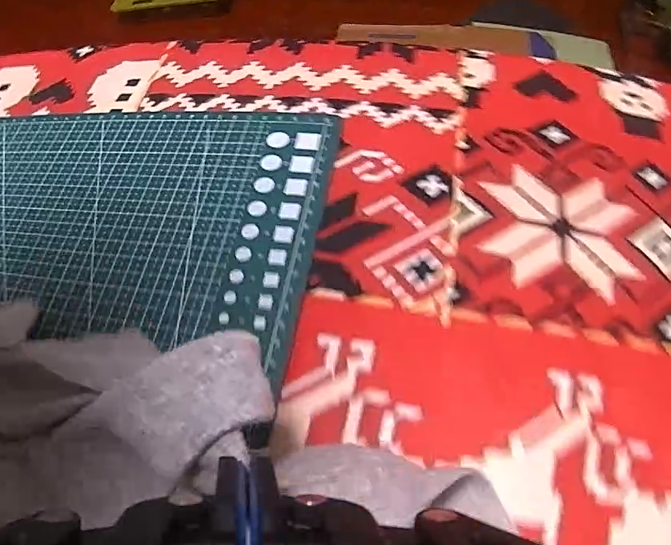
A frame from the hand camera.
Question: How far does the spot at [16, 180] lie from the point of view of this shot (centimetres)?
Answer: Maybe 36.5 cm.

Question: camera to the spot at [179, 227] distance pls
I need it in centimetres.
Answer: The depth is 32.9 cm.

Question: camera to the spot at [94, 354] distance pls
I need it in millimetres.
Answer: The spot at [94, 354] sits about 277 mm away.

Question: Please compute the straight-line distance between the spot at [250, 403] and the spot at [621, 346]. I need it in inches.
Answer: About 7.3 in, straight-line.

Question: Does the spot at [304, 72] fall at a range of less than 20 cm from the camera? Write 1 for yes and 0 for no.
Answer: 0

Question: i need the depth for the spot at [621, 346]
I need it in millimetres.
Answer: It's roughly 274 mm from the lens.

